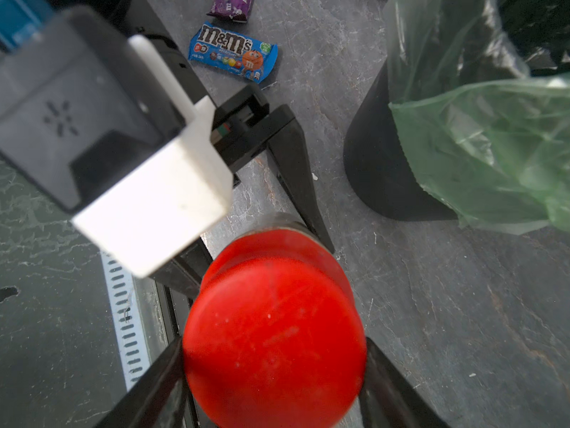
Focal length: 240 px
[request] How far from the camera would you say the spot at (530, 273) is, in inches? Use a full sentence.
[reply] The camera is separated from the spot at (530, 273) by 13.5 inches.
[request] How far from the camera would you say the spot at (520, 258) is, in inches? Use a full sentence.
[reply] The camera is separated from the spot at (520, 258) by 13.5 inches.
[request] How far from the camera would you say the spot at (196, 187) is, in inches? Use a full sentence.
[reply] The camera is separated from the spot at (196, 187) by 2.1 inches.
[request] How far from the camera would you say the spot at (120, 406) is, in inches? Use a full sentence.
[reply] The camera is separated from the spot at (120, 406) by 2.3 inches.
[request] How far from the camera would you say the spot at (37, 295) is, in inches? Use a full sentence.
[reply] The camera is separated from the spot at (37, 295) by 12.8 inches.
[request] How far from the camera would you say the spot at (200, 298) is, in inches? Use a full sentence.
[reply] The camera is separated from the spot at (200, 298) by 3.1 inches.
[request] I want to know how far the spot at (81, 265) is from the camera. Report lengths in inches. Use a full sentence.
[reply] The spot at (81, 265) sits 13.0 inches from the camera.
[request] Distance between the spot at (530, 273) and the spot at (196, 187) please
Report lengths in inches. Use a full sentence.
[reply] The spot at (530, 273) and the spot at (196, 187) are 18.2 inches apart.
